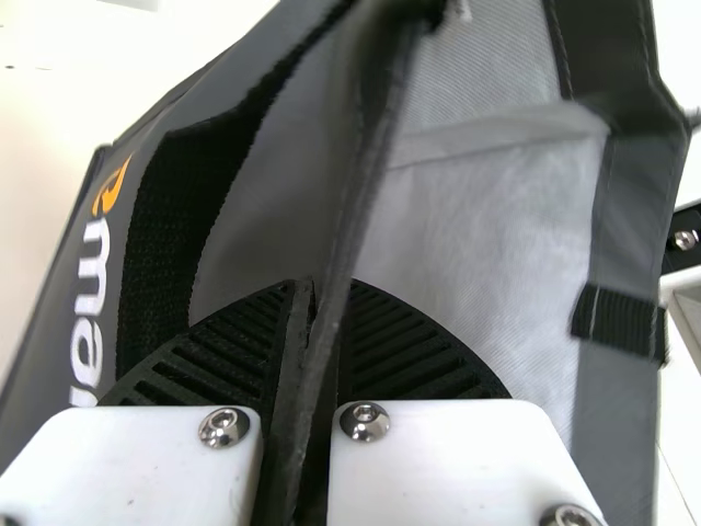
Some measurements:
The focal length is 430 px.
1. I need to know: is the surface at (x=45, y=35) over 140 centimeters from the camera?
no
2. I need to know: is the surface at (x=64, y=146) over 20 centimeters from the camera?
yes
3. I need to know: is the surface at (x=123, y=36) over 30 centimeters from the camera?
yes
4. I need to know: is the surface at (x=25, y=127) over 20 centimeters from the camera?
yes
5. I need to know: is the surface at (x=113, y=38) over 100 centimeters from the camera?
no
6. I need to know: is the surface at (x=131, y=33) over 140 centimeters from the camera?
no
